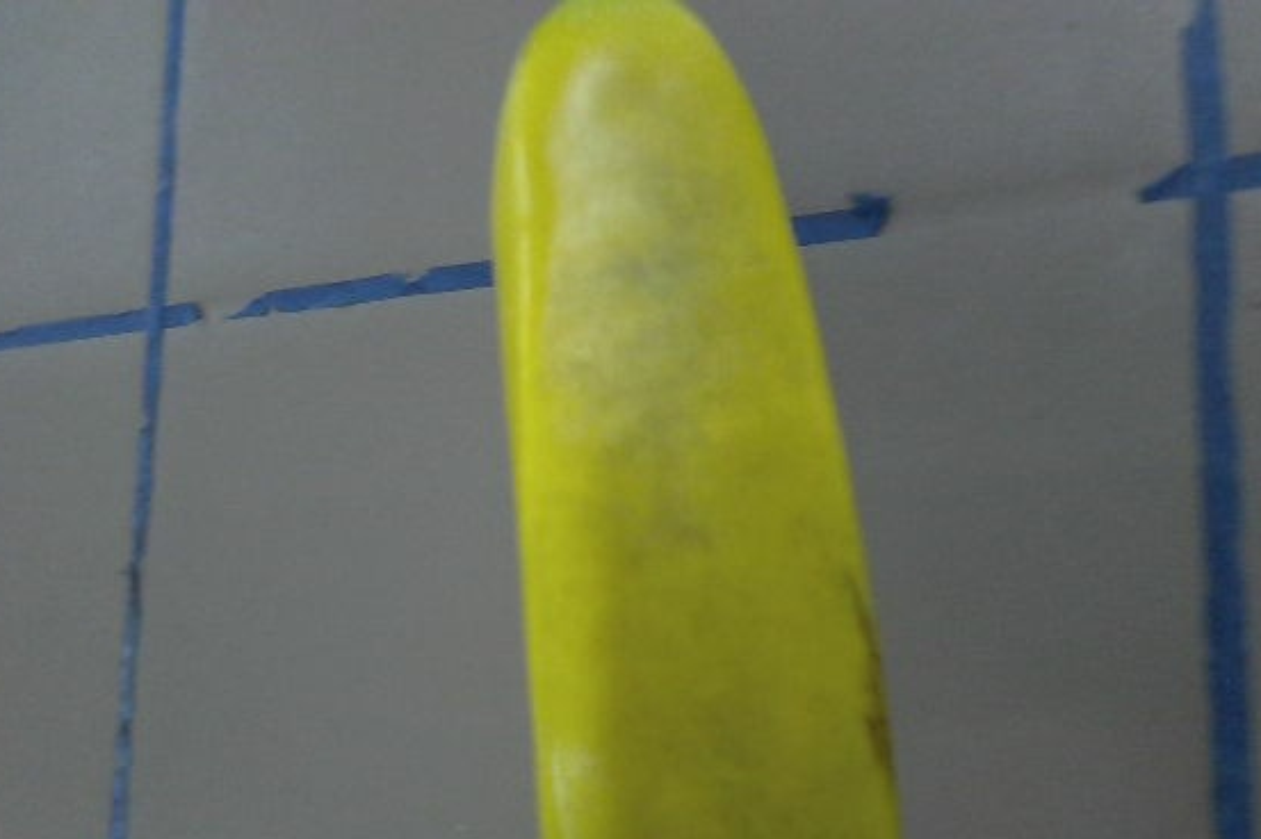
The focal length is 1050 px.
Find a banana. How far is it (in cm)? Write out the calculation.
Position in the image: (719, 803)
Endpoints: (524, 566), (857, 535)
Size in the image = √((857 − 524)² + (566 − 535)²) = 334 px
Physical size ≈ 3.9 cm
Distance = focal length × physical size ÷ size in the image = 1050 × 3.9 ÷ 334 = 12.3 cm
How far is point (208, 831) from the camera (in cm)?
41.1
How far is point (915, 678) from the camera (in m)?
0.310
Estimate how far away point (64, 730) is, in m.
0.448
